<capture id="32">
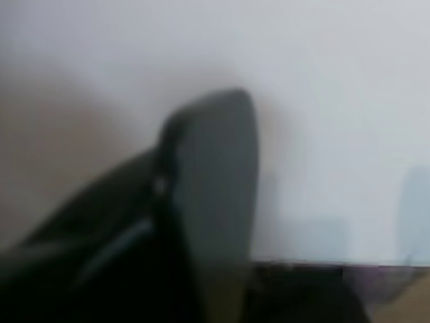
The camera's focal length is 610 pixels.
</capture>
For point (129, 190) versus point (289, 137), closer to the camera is point (129, 190).
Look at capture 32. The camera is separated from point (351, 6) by 22 cm.
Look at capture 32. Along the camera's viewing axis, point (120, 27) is 28 cm out.
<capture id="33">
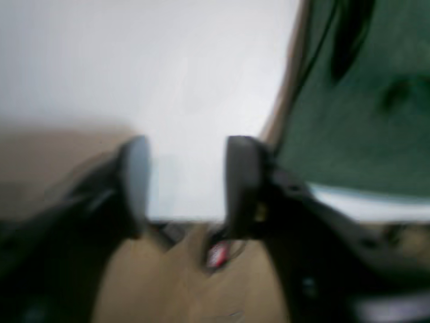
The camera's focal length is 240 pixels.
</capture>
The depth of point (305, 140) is 18 cm.
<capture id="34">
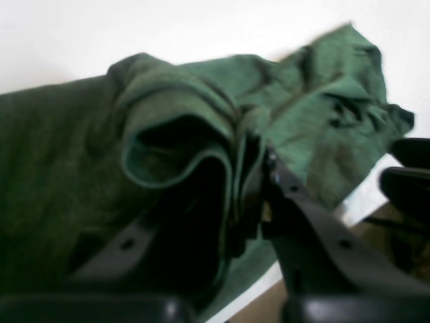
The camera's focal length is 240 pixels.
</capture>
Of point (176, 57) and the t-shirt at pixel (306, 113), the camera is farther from the t-shirt at pixel (306, 113).
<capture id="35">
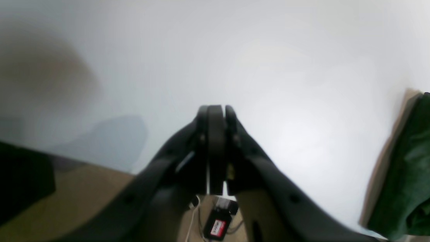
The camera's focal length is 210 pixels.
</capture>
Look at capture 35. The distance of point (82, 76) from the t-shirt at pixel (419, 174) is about 39 cm.
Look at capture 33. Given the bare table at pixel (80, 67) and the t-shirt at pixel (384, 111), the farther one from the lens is the t-shirt.
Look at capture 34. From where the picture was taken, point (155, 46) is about 17 cm away.
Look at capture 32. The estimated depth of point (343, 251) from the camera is 24 cm.
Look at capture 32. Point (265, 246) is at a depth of 26 cm.
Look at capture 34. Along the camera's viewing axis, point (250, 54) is 20 cm out.
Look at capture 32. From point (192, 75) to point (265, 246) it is 8 cm.
